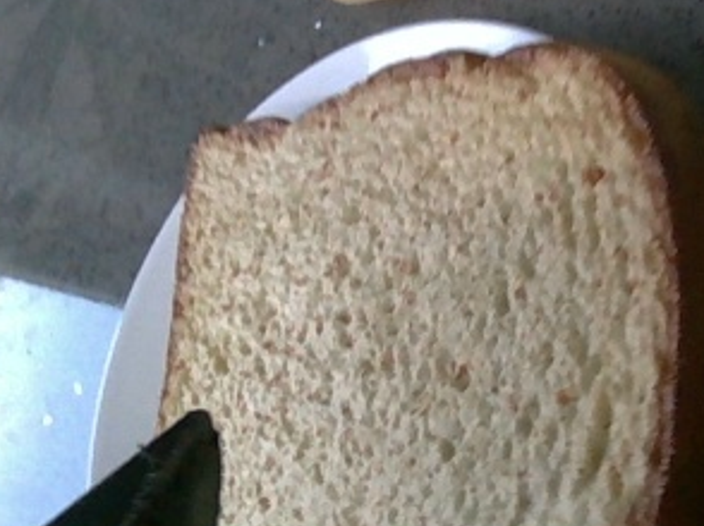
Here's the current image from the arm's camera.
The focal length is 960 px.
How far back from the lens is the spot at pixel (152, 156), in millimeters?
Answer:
397 mm
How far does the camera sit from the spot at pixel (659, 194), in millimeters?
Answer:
133 mm
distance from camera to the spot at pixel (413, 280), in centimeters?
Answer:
17.6 cm
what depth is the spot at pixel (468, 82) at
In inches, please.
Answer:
6.9 in
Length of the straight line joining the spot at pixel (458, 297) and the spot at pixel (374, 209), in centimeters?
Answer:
3.3 cm
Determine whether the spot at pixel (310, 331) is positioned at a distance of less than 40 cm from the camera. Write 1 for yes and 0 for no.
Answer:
1
